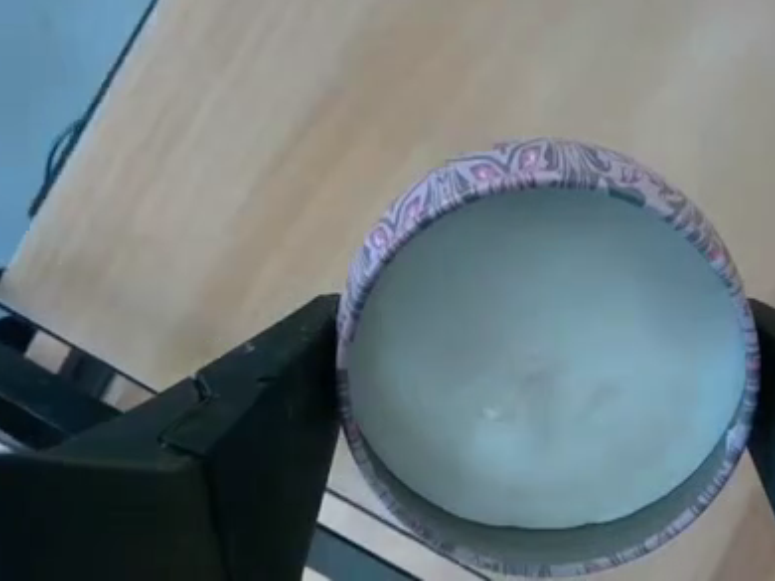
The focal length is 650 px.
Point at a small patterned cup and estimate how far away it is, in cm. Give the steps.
Position in the image: (547, 339)
Edge pixels: (338, 358), (758, 358)
Size in pixels = 758 - 338 = 420 px
Physical size: about 5.7 cm
Depth = focal length * physical size / size in pixels = 650 * 5.7 / 420 = 8.8 cm
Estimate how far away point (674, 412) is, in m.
0.094
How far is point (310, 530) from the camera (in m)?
0.089
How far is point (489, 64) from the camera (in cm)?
18.4
